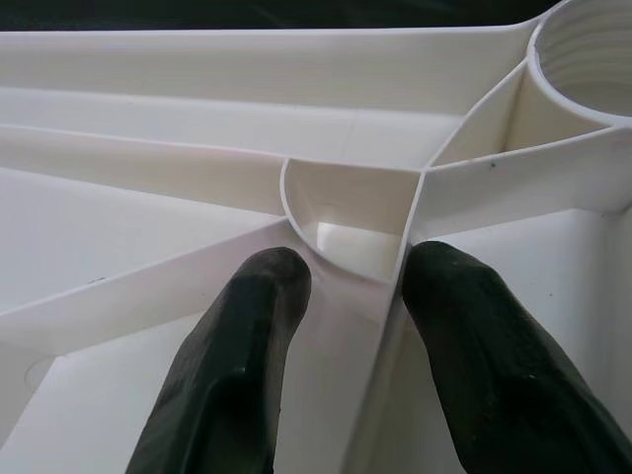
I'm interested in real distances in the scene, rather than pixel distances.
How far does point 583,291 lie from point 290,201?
7.8cm

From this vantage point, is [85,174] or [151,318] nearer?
[151,318]

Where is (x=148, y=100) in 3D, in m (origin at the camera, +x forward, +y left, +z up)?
(0.200, 0.087, 0.070)

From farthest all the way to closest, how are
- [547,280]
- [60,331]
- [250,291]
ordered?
[60,331] → [547,280] → [250,291]

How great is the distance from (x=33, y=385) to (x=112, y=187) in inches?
3.13

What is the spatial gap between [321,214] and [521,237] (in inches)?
2.23

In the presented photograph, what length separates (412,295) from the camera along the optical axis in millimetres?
88

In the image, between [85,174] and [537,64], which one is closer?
[537,64]

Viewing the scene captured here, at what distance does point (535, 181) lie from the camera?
98 millimetres

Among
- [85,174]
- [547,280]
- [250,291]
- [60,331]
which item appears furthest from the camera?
[85,174]

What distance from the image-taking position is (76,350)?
0.138 m

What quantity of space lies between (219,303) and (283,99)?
125 mm

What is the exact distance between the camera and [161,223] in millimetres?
152

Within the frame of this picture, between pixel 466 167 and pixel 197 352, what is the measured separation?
0.072 m

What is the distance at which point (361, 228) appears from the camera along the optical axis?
4.81 inches

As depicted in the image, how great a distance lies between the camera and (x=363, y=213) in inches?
4.66

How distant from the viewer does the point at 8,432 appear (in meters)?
0.129

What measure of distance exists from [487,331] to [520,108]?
0.074 meters

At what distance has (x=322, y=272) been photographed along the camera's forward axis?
11.1 cm

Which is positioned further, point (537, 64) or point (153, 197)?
point (153, 197)

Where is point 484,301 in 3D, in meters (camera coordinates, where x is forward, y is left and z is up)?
(0.067, -0.027, -0.010)

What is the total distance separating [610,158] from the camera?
0.292 feet

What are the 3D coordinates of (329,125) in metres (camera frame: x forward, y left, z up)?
(0.165, -0.003, 0.047)
